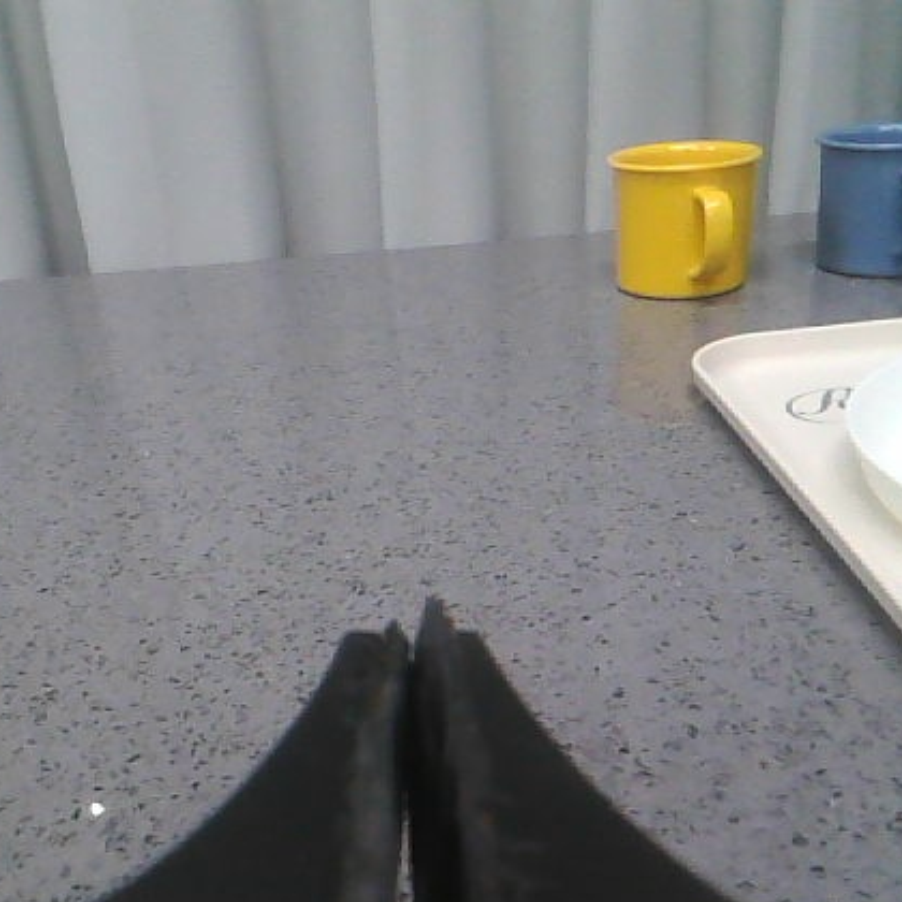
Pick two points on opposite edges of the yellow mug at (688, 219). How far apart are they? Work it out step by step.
Actual size ≈ 6.6 cm
Edge pixels: (619, 219), (750, 219)
Size in pixels = 750 - 619 = 131 px
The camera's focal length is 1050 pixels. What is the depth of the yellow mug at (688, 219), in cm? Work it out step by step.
Depth = focal length · actual size / size in pixels = 1050 · 6.6 / 131 = 52.9 cm
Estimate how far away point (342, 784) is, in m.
0.08
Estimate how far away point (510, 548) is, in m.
0.32
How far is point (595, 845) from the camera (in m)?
0.07
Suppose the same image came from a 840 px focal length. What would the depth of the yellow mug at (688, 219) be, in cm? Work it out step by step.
Depth = focal length · actual size / size in pixels = 840 · 6.6 / 131 = 42.3 cm
